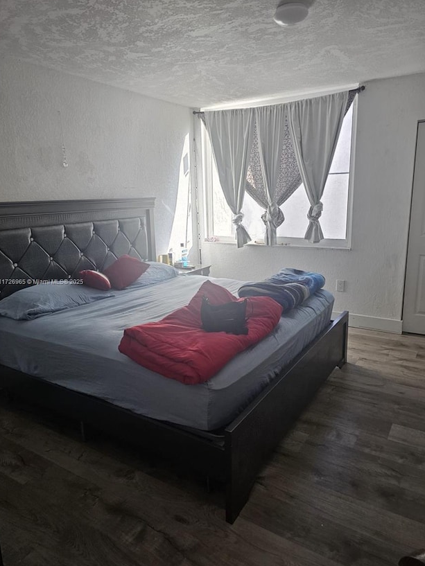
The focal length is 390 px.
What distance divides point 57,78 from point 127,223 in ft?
4.45

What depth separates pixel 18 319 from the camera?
2583 millimetres

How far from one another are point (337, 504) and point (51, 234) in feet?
8.92

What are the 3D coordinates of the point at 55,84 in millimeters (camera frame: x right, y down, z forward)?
(-1268, -1611, 3185)

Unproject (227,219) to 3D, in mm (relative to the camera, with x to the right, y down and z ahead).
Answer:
(190, -819, 5099)

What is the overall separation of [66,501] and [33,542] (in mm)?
239

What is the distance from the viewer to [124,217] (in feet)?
12.8

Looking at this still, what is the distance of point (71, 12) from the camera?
7.26 ft

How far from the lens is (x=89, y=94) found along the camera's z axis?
3.47m

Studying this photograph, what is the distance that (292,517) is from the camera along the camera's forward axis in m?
1.80

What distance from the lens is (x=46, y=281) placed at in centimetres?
314

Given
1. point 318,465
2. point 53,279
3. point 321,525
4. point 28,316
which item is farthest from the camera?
point 53,279

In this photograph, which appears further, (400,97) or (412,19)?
(400,97)

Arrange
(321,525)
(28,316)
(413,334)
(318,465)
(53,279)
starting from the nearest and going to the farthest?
1. (321,525)
2. (318,465)
3. (28,316)
4. (53,279)
5. (413,334)

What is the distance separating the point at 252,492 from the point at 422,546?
75 centimetres

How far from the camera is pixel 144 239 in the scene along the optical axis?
4.18m

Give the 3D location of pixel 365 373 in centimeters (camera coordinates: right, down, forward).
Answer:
(125, 74, 320)

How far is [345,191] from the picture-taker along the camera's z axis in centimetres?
423

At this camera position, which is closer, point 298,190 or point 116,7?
point 116,7

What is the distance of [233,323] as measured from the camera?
218cm

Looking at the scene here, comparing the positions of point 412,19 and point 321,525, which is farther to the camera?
point 412,19

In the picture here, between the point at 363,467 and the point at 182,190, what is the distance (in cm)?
365

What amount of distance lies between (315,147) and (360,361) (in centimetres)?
228
